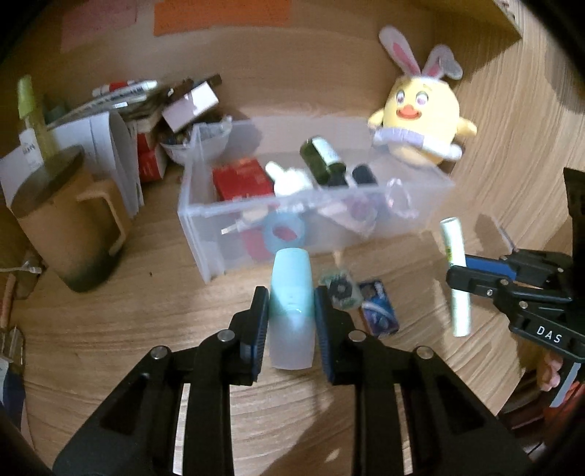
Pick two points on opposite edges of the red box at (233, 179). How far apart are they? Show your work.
Actual span ≈ 6.0 cm
Endpoints: (213, 182), (267, 175)
Span in pixels = √((267 − 213)² + (182 − 175)²) = 54 px
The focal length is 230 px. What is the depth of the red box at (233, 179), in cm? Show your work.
Depth = focal length × actual span ÷ span in pixels = 230 × 6.0 ÷ 54 = 25.6 cm
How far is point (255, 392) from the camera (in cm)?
12.2
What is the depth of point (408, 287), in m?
0.188
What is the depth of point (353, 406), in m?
0.117
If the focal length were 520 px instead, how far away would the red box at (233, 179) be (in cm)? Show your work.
Depth = focal length × actual span ÷ span in pixels = 520 × 6.0 ÷ 54 = 57.8 cm
